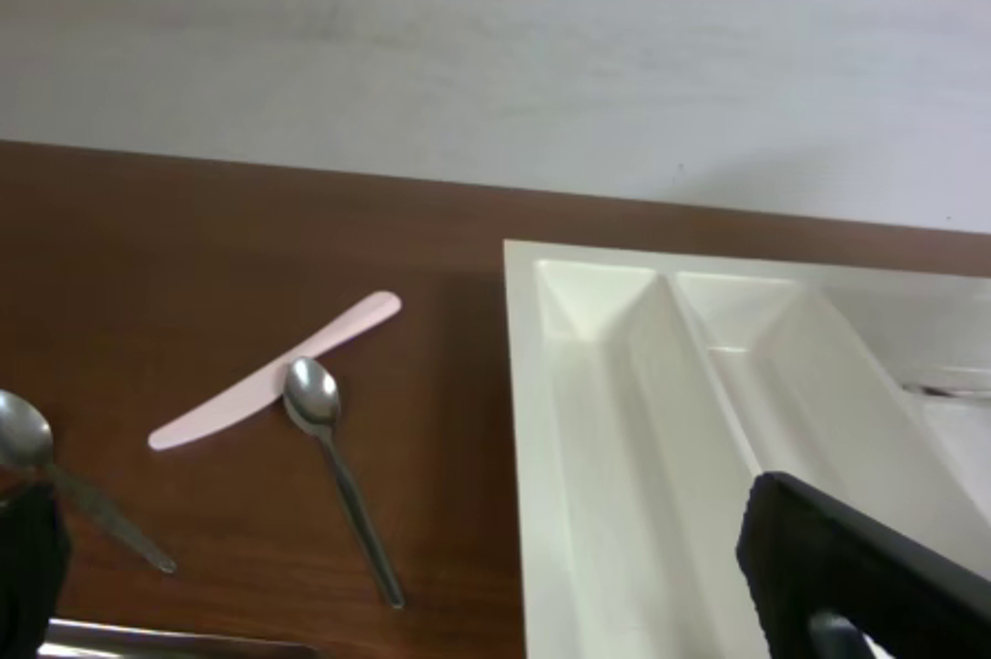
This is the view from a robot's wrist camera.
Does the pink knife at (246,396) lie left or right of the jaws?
Confirmed: left.
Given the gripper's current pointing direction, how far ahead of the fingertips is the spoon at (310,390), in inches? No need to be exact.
8 inches or so.
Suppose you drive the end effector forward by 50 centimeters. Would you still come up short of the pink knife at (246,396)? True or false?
false
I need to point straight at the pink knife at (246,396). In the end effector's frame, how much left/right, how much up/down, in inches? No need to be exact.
It's 3 inches to the left and 6 inches down.
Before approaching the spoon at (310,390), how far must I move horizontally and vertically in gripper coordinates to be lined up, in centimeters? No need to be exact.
The alignment correction needed for the spoon at (310,390) in the gripper's frame is 5 centimeters to the left and 14 centimeters down.
